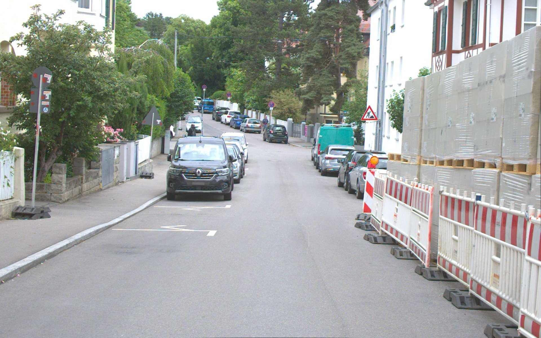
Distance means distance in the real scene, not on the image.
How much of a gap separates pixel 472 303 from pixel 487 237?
0.73m

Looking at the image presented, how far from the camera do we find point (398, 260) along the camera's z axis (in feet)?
45.4

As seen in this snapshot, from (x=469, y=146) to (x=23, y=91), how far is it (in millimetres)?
13203

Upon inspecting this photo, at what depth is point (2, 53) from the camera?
77.5 ft

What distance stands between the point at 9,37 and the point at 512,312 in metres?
18.6

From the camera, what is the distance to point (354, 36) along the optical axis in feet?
261

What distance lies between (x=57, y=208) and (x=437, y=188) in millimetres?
10153

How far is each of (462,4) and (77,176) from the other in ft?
53.4

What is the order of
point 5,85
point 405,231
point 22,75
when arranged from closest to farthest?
point 405,231 < point 22,75 < point 5,85

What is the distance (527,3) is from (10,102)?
15.7 m

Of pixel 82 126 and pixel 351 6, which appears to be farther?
pixel 351 6

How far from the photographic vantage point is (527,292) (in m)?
7.76

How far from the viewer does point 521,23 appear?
29.8 m

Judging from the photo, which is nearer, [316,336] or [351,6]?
[316,336]

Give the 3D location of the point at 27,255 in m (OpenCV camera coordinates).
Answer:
(-3.14, 1.16, 12.57)

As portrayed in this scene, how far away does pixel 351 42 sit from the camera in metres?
79.7

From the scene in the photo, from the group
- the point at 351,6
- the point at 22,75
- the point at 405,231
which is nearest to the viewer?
the point at 405,231

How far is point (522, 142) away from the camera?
9.31m

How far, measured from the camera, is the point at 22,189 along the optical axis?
18688 mm

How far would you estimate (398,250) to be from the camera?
49.6 ft

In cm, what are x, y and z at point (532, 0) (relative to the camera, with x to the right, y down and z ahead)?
(809, -503, 2959)

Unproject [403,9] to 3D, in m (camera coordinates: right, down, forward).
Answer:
(7.12, -8.19, 50.90)

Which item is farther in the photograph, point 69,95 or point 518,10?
point 518,10
